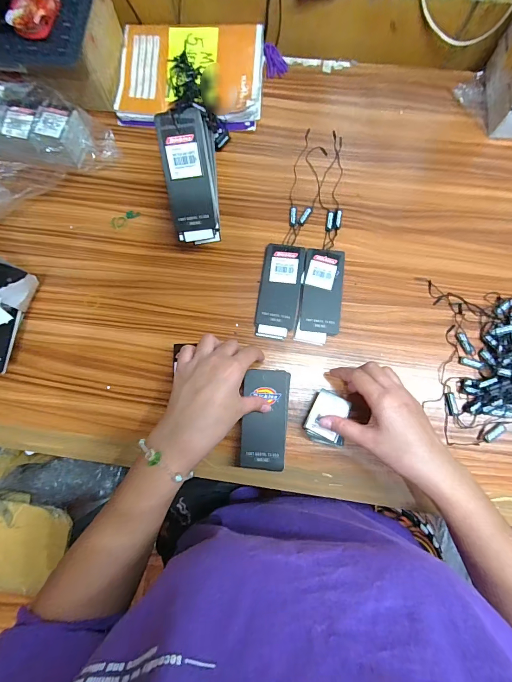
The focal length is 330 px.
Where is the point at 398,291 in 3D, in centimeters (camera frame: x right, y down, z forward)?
(18.3, -6.4, 42.9)

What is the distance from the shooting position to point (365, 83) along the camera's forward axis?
0.493 meters

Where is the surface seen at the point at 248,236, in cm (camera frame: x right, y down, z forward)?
(-1.0, -14.0, 45.0)

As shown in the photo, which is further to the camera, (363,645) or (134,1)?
(134,1)

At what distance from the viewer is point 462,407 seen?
39.7 centimetres

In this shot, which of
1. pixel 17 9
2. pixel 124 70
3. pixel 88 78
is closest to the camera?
pixel 17 9

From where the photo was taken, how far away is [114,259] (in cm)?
44.8

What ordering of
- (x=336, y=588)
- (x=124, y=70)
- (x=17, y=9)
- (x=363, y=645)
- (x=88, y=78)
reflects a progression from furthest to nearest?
(x=124, y=70)
(x=88, y=78)
(x=17, y=9)
(x=336, y=588)
(x=363, y=645)

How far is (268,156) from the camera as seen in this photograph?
1.546 ft

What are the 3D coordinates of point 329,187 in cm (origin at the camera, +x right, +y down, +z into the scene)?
(10.0, -21.0, 45.8)

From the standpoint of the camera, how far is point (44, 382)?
0.419 m

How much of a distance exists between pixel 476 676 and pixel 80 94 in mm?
696

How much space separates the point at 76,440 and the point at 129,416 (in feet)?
0.231

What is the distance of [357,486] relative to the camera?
384 millimetres

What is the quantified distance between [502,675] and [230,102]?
619 millimetres

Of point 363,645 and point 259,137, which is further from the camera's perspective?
point 259,137

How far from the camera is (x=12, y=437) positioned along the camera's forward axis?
40.9 centimetres

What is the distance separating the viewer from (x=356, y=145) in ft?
1.542

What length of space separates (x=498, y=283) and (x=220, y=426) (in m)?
0.395

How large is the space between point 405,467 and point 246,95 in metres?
0.521

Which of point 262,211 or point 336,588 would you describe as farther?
point 262,211

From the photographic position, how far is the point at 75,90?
460mm

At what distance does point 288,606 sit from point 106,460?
285 millimetres
